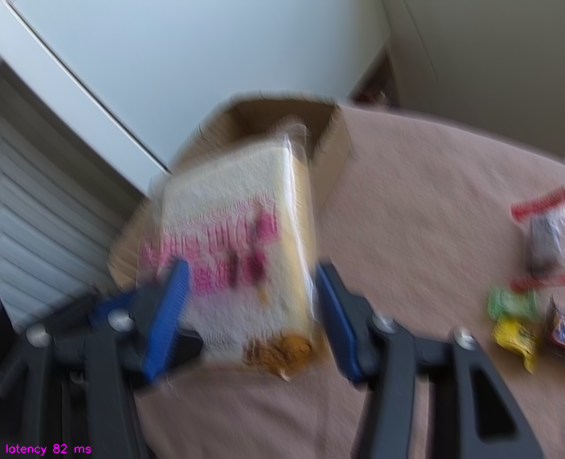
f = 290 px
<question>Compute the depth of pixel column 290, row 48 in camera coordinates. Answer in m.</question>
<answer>0.377 metres.</answer>
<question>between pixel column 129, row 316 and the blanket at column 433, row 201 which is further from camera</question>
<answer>The blanket at column 433, row 201.</answer>
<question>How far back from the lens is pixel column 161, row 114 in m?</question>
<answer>0.287 metres.</answer>
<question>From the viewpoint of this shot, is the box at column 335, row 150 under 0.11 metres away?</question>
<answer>Nope.</answer>
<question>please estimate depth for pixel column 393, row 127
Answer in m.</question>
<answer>0.288 metres.</answer>
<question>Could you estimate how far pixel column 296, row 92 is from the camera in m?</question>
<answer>0.423 metres.</answer>
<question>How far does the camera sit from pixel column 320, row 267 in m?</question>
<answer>0.108 metres.</answer>
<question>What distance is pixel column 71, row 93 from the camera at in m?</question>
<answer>0.198 metres.</answer>
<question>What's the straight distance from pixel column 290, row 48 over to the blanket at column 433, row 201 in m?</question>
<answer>0.314 metres.</answer>
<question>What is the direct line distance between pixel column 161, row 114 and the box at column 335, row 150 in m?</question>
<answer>0.196 metres.</answer>
